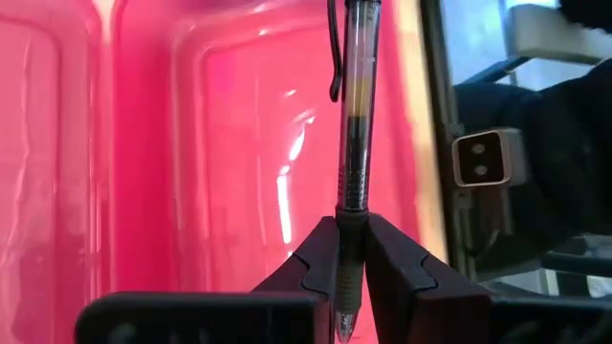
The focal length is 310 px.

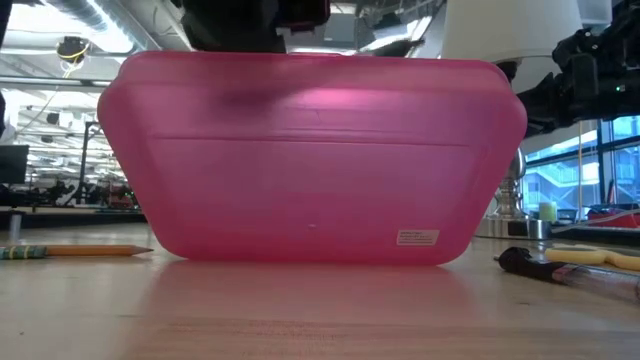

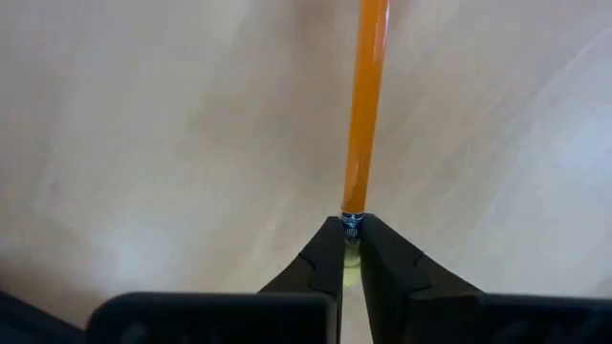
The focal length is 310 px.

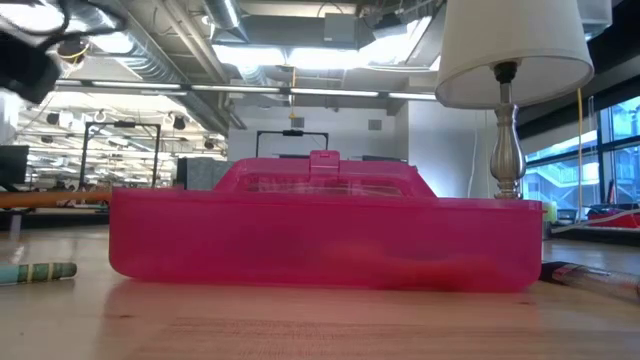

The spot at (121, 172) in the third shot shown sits 5.1 in from the camera.
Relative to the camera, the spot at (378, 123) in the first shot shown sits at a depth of 9.9 in.
